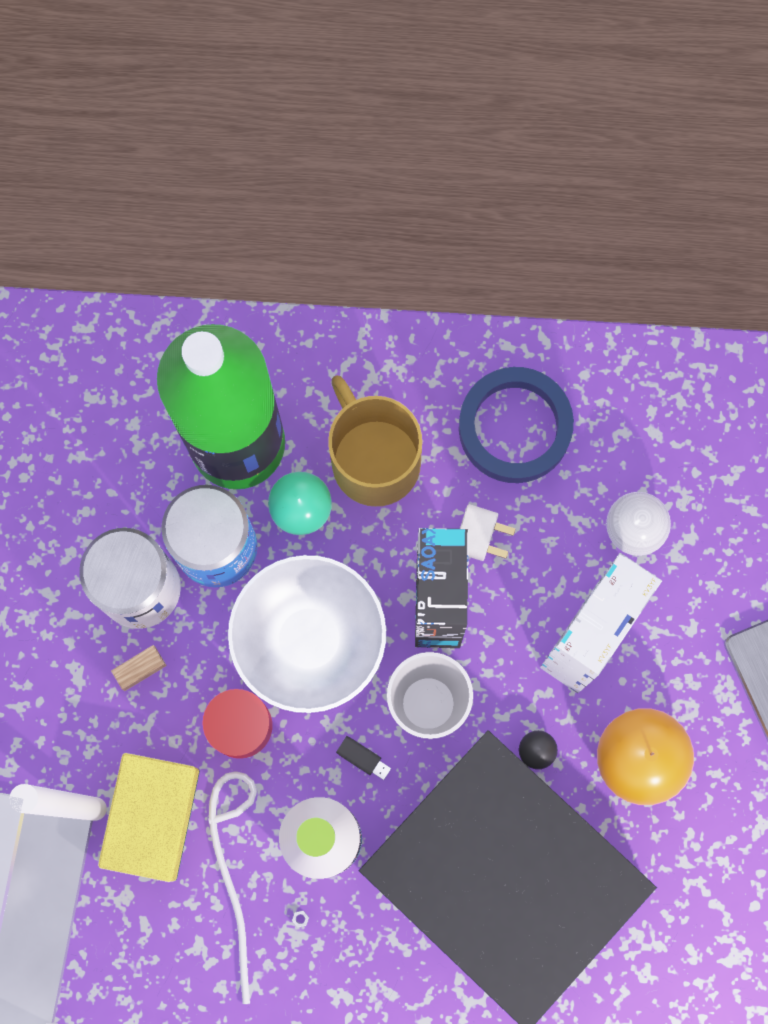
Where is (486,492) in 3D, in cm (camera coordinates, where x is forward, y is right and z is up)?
(166.8, 9.3, 1.8)

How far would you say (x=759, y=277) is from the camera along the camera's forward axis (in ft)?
8.435

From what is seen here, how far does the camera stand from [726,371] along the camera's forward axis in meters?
1.687

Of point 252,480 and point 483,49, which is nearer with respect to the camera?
point 252,480

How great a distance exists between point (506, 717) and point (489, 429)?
26.3cm

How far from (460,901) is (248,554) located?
0.348 metres

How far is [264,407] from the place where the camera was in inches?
57.86

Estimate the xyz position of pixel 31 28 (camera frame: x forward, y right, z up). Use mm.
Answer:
(2647, -509, 699)

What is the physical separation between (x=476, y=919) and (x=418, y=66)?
1.474 meters

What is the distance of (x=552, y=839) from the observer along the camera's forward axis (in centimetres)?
154.4

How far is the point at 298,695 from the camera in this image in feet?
5.313

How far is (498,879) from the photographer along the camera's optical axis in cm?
153.9

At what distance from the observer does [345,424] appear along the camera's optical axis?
5.368 ft

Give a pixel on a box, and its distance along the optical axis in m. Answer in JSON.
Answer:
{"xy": [441, 587], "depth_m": 1.475}

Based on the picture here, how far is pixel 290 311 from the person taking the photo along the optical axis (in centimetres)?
170.0

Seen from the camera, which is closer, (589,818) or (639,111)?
(589,818)

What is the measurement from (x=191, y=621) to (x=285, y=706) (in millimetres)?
126

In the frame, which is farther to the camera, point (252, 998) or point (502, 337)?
point (502, 337)
